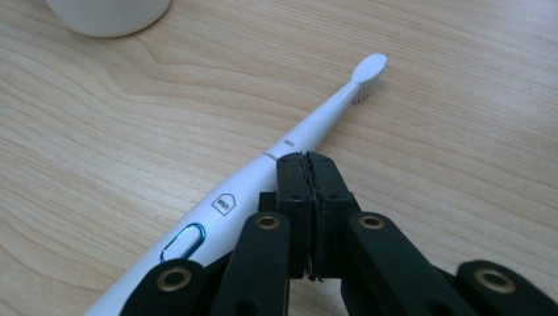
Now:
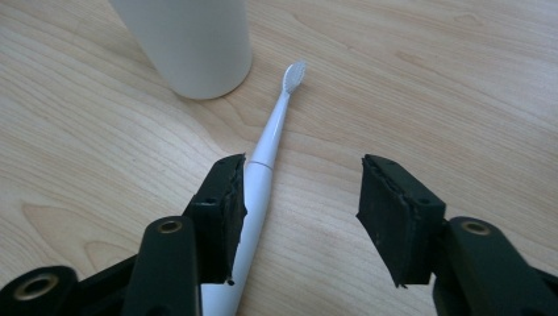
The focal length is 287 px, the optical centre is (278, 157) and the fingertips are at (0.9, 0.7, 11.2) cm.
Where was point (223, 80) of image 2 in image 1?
[131, 17]
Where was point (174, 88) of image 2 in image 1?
[71, 26]
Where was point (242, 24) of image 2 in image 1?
out of view
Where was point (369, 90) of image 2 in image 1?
[310, 23]
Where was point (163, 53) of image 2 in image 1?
out of view
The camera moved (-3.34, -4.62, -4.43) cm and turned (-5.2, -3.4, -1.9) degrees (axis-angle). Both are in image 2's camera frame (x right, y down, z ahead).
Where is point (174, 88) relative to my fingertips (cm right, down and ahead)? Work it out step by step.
In image 1: (71, 26)
Lens distortion: small
Without the rotation = (71, 26) rotated by (5.2, 3.4, 1.9) degrees = (92, -7)
Shift in y = -7 - 88 = -95 px
Pixels from centre = -7 - 157 = -164 px
Depth = (focal length · move down - pixels from centre · move ahead) / shift = (287 · (-4.62) - (-164) · (-4.43)) / (-95) = (-1325.94 - 726.52) / (-95) = -2052.46 / (-95) = 21.6 cm
Right of the camera = (x - centre x) · depth / focal length = (174 - 278) · 21.6 / 287 = -7.8 cm
Down from the camera = (y - centre y) · depth / focal length = (88 - 157) · 21.6 / 287 = -5.2 cm
From the fingertips = (right, down, depth) - fingertips = (-7.8, -5.2, 21.6) - (0.9, 0.7, 11.2) = (-8.7, -5.9, 10.4) cm
Is that point where the fingertips would close? no
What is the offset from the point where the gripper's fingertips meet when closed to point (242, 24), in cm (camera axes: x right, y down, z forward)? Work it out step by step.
In image 1: out of view, so can't triangulate
Depth by eye ≈ 18.3 cm
Right of the camera = (x - centre x) · depth / focal length = (242 - 278) · 18.3 / 287 = -2.3 cm
Down from the camera = (y - centre y) · depth / focal length = (24 - 157) · 18.3 / 287 = -8.5 cm
From the fingertips = (right, down, depth) - fingertips = (-2.3, -8.5, 18.3) - (0.9, 0.7, 11.2) = (-3.2, -9.2, 7.1) cm
Is that point where the fingertips would close? no
